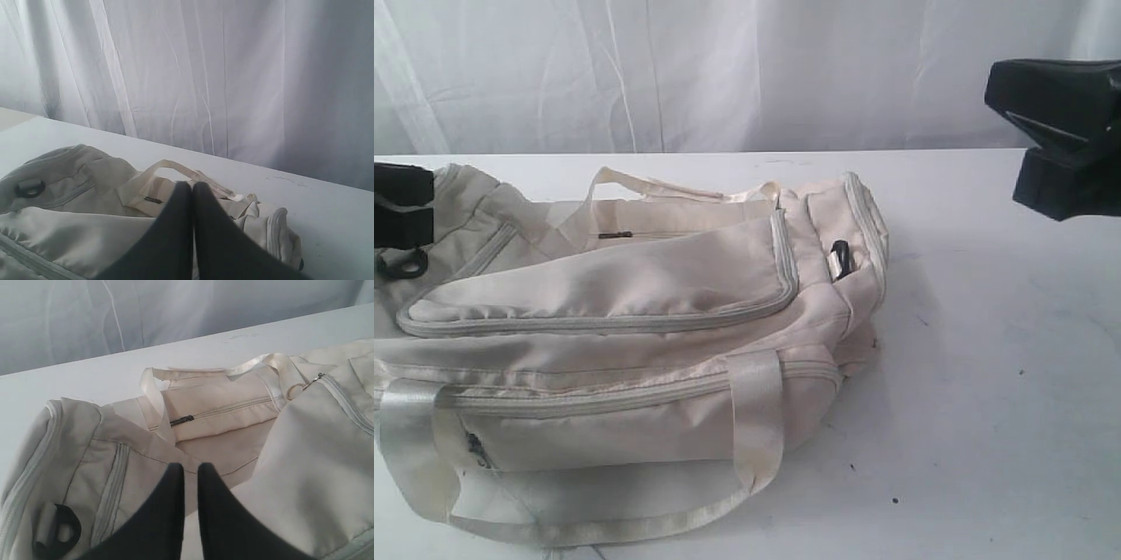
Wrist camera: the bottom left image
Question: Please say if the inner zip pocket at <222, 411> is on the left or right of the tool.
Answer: Right

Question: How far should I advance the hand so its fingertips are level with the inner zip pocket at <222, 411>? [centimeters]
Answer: 32.2 centimeters

